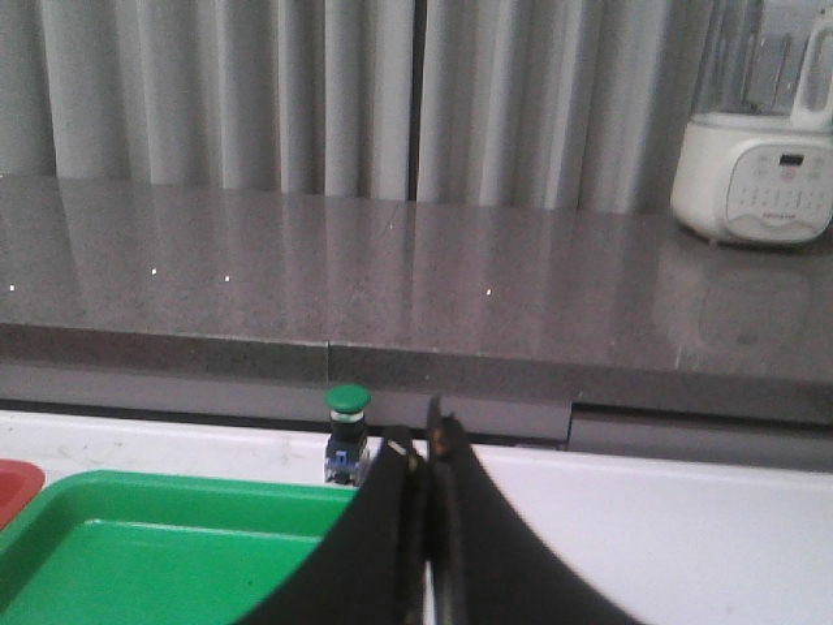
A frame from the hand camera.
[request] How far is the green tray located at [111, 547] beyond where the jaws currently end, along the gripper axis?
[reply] 26.7 cm
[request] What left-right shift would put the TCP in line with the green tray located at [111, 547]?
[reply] Left by 21.8 cm
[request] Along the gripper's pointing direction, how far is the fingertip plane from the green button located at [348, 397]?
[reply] 37.0 cm
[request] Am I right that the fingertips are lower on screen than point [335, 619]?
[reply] No
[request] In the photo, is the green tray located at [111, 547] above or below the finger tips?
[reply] Below
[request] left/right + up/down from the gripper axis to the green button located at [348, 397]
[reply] Left by 5.9 cm and down by 19.3 cm
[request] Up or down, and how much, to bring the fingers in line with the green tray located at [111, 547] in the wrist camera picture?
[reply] Down by 25.5 cm
